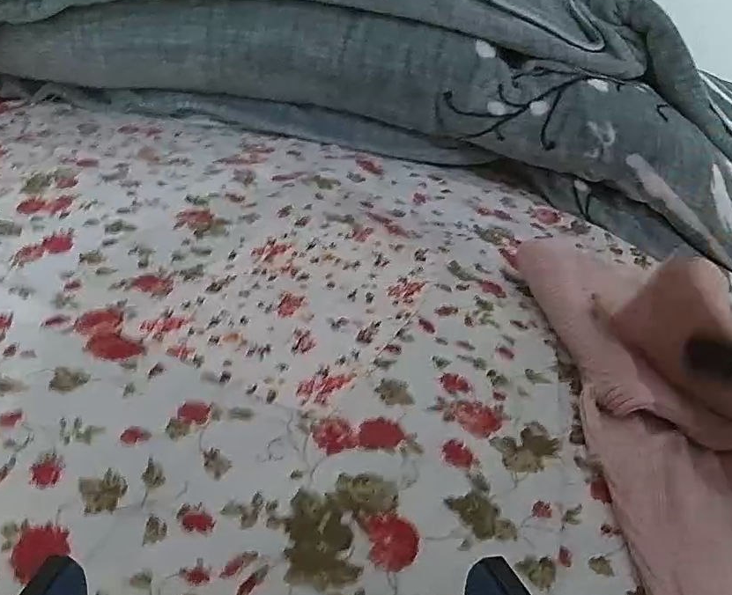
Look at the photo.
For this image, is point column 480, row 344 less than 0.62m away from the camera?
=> yes
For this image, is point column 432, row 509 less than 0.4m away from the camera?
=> yes
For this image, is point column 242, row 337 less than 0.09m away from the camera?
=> no
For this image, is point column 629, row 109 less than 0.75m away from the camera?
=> yes
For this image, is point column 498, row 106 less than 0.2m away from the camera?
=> no
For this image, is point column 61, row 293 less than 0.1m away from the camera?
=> no
